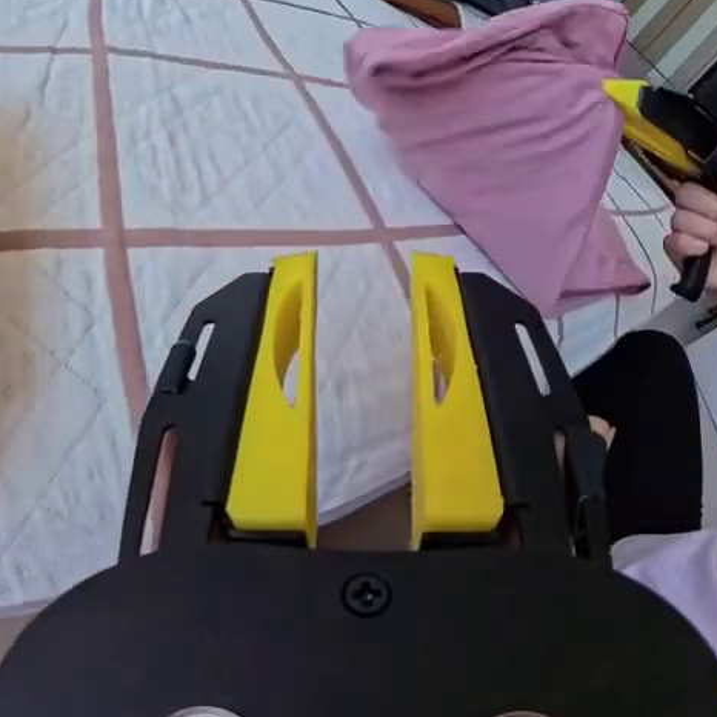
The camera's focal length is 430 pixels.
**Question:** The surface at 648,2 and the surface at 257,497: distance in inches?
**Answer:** Roughly 189.1 in

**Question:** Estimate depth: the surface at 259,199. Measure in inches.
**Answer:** Roughly 11.2 in

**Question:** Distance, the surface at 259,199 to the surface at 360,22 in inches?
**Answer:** Roughly 19.4 in

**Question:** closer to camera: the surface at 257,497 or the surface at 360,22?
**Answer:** The surface at 257,497

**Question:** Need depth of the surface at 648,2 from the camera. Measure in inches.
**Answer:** Roughly 97.6 in

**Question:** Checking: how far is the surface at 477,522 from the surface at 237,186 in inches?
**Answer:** Roughly 10.9 in

